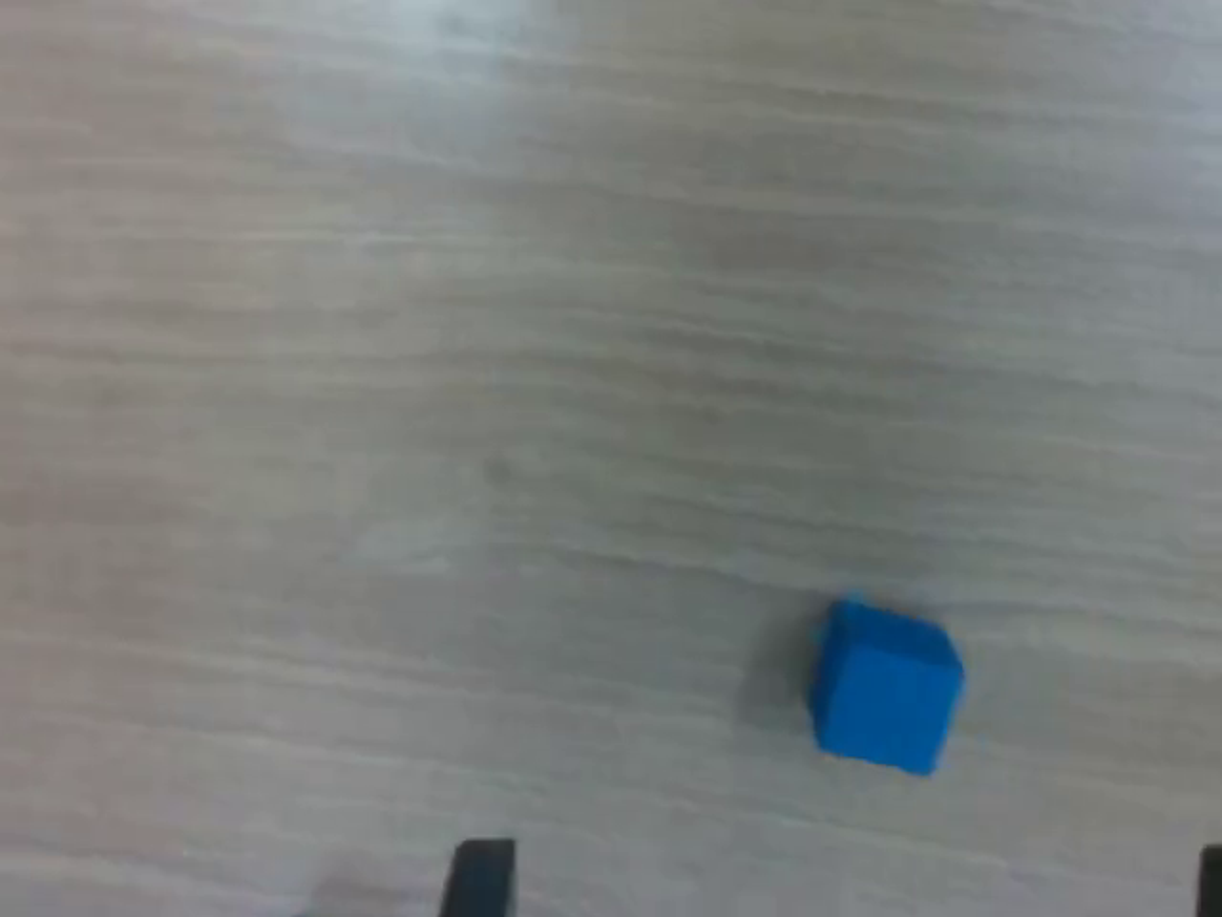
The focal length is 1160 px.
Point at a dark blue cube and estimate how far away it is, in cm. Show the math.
Pixel: (888, 677)
Edge pixels: (864, 758), (905, 618)
Size in the image = √((905 - 864)² + (758 - 618)²) = 146 px
Real size ≈ 3.3 cm
Distance = focal length × real size / size in the image = 1160 × 3.3 / 146 = 26.2 cm
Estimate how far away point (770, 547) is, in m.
0.268
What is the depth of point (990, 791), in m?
0.278
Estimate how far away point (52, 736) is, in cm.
29.3
